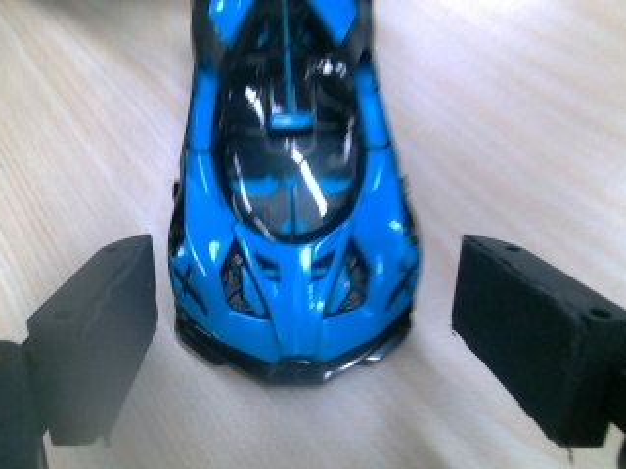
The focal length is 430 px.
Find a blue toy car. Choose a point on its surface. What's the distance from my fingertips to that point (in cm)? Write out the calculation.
Where the fingertips would meet: at (301, 258), depth: about 11.2 cm
Blue toy car: at (292, 243), depth: about 11.3 cm
Forward = object depth - fingertip depth = 11.3 - 11.2 = 0.1 cm
Right of the fingertips: about -0.2 cm
Down from the fingertips: about -0.4 cm
Straight-line distance = sqrt(forward^2 + right^2 + down^2) = sqrt(0.1^2 + (-0.2)^2 + (-0.4)^2) = 0.5 cm
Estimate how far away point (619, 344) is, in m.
0.06
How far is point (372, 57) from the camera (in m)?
0.14
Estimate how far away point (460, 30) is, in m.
0.19
